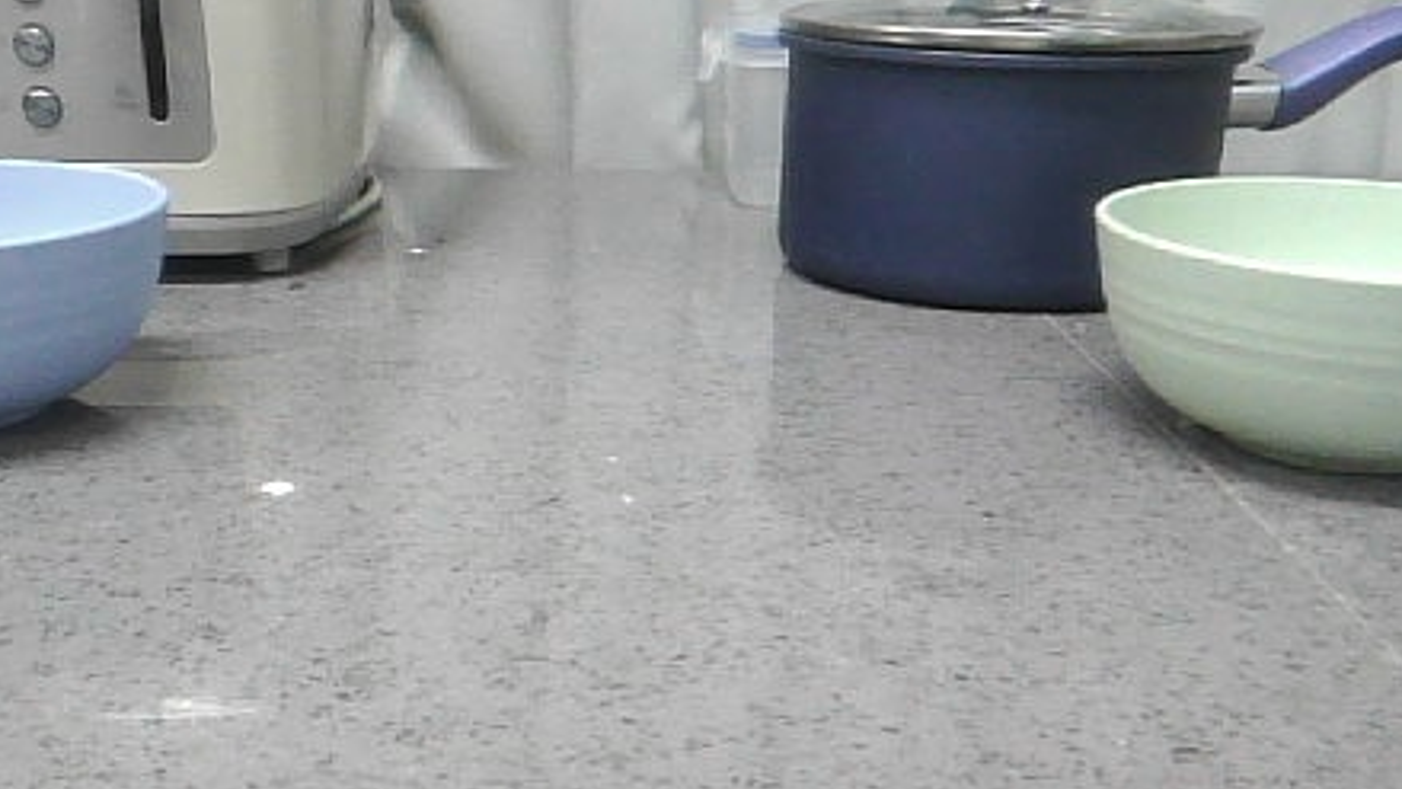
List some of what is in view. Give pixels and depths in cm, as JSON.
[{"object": "green bowl", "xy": [1326, 324], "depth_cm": 35.5}, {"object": "cream toaster", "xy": [190, 23], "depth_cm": 54.3}, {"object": "white curtain", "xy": [538, 4], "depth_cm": 83.7}, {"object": "dark blue saucepan", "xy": [924, 180], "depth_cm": 53.3}]
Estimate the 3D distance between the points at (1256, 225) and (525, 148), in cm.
48.8
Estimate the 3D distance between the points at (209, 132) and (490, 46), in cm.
32.6
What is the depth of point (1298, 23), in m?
0.804
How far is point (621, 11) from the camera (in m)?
0.791
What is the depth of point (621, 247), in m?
0.840
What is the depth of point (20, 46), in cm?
54.4
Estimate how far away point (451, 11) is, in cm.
83.6
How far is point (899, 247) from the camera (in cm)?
54.6
